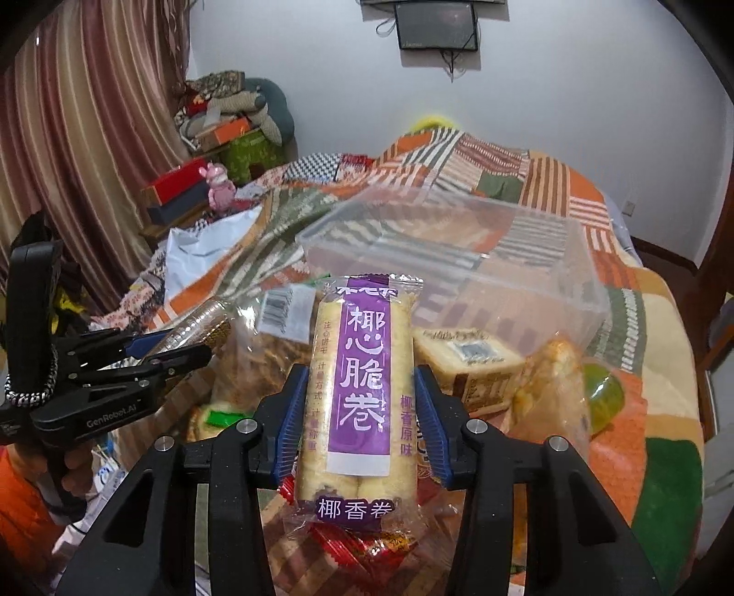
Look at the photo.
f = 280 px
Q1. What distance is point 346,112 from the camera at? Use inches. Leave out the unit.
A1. 53.5

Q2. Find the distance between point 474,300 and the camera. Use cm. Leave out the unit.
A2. 18.5

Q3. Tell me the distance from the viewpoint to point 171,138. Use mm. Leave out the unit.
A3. 1227

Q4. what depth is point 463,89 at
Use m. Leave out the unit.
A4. 1.055

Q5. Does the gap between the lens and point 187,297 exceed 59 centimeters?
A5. No.

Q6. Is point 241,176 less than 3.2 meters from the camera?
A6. Yes.

